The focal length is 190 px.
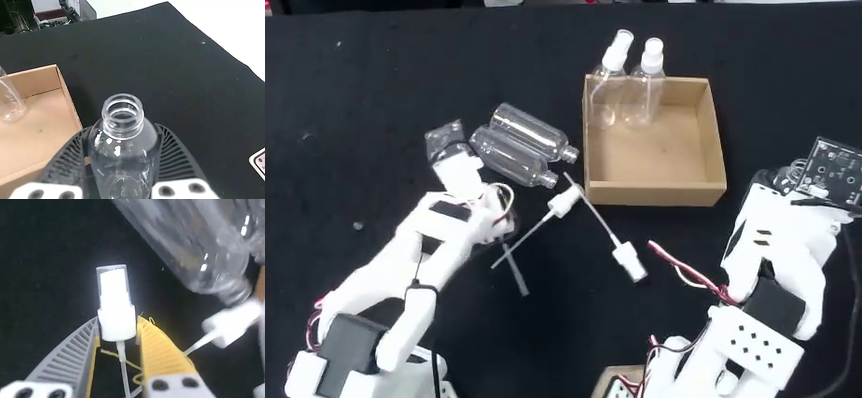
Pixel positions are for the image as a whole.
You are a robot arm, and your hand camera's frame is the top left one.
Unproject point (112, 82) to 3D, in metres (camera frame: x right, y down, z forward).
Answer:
(-0.030, -0.024, 0.320)

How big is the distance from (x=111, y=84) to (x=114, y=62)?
1.96 inches

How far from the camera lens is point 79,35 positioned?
1.228ft

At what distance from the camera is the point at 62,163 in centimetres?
9.3

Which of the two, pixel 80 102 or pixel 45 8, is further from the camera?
pixel 45 8

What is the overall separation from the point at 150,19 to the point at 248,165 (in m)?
0.328

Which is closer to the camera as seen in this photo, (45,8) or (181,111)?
(181,111)

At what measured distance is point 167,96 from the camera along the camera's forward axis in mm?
314

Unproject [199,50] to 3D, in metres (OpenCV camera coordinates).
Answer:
(0.138, -0.092, 0.375)

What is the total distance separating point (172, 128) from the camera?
28.6 centimetres

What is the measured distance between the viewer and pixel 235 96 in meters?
0.325

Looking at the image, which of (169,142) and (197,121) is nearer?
(169,142)

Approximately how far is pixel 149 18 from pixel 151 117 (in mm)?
239

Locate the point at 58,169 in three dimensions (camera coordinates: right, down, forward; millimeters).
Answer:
(-34, 34, 89)

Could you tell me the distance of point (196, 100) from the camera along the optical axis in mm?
315

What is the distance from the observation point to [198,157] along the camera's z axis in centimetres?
26.7

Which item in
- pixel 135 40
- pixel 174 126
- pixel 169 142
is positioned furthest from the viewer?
pixel 135 40

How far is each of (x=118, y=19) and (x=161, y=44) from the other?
0.364 ft

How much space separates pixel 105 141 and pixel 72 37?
31.3cm

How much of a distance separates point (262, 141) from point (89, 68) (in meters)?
0.302

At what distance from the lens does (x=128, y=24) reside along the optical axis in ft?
1.316

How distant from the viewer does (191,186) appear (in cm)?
7.8

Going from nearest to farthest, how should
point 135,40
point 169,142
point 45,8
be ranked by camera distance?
point 169,142
point 135,40
point 45,8
